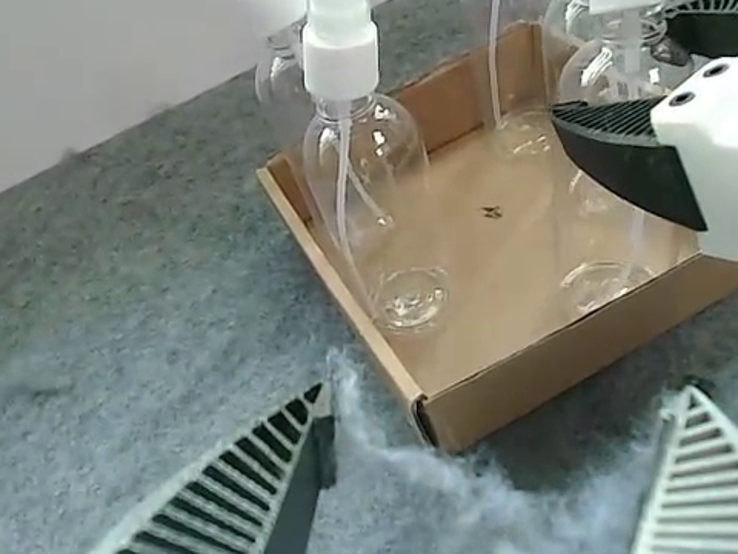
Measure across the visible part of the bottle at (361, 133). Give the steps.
Actual size ~ 3.7 cm
Edges: (305, 149), (412, 119)
Size in the image = sqrt((412 - 305)**2 + (149 - 119)**2) = 111 px
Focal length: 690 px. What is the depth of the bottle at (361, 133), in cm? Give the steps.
Distance = focal length * actual size / size in the image = 690 * 3.7 / 111 = 23.0 cm
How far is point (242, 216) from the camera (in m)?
0.36
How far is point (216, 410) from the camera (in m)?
0.28
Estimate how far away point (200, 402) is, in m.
0.29
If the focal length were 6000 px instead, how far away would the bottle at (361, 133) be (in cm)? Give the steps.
Distance = focal length * actual size / size in the image = 6000 * 3.7 / 111 = 200.0 cm
